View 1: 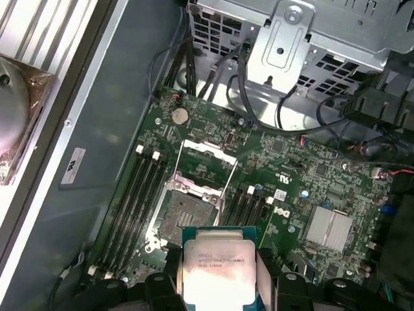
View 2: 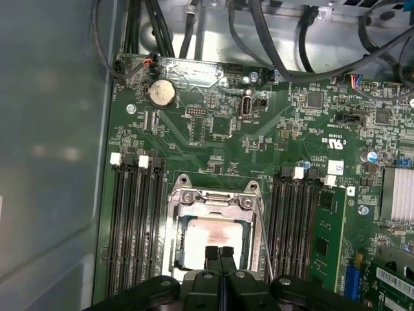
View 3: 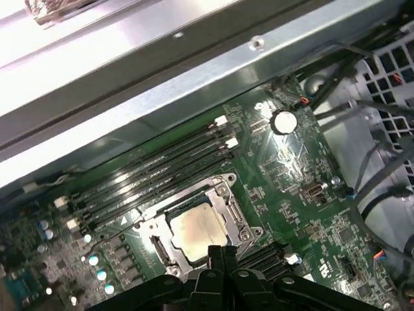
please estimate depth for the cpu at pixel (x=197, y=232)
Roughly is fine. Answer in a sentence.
The range from the camera to the cpu at pixel (x=197, y=232) is 22 centimeters.
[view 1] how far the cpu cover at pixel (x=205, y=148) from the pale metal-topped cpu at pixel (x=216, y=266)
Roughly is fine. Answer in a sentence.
Measured in 3D, the distance from the cpu cover at pixel (x=205, y=148) to the pale metal-topped cpu at pixel (x=216, y=266) is 17 centimeters.
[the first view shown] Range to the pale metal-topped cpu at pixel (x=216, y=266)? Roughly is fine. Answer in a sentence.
The distance between the camera and the pale metal-topped cpu at pixel (x=216, y=266) comes out to 15 centimeters.
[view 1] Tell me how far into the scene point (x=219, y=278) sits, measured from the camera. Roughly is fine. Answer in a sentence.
Point (x=219, y=278) sits 15 centimeters from the camera.
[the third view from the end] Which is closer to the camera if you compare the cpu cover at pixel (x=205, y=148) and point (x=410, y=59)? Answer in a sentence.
Between the cpu cover at pixel (x=205, y=148) and point (x=410, y=59), the one more in the foreground is point (x=410, y=59).
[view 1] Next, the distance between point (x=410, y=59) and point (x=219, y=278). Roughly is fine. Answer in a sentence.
From point (x=410, y=59) to point (x=219, y=278) it is 25 centimeters.
